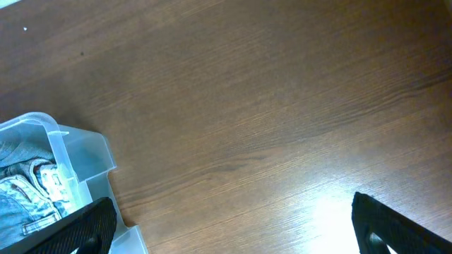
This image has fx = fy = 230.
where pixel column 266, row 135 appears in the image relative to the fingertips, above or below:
Above
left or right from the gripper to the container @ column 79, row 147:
Left
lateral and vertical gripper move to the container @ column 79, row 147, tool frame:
Left 19 cm and down 8 cm
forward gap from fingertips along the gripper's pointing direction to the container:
19 cm
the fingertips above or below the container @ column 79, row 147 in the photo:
Below
